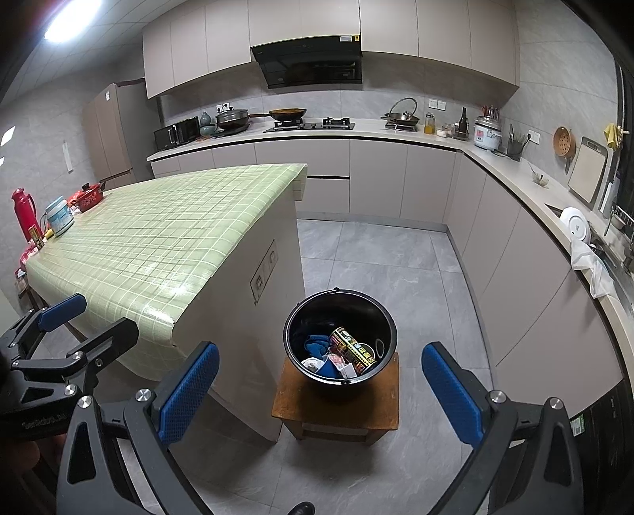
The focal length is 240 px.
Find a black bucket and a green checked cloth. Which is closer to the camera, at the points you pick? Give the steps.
Black bucket: pixel (324, 311), depth: about 61.3 cm
Green checked cloth: pixel (139, 254), depth: about 41.4 cm
Depths: 41.4 < 61.3
Closer to the camera: green checked cloth
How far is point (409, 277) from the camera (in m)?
1.575
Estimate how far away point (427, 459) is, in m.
0.737
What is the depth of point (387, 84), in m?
1.628
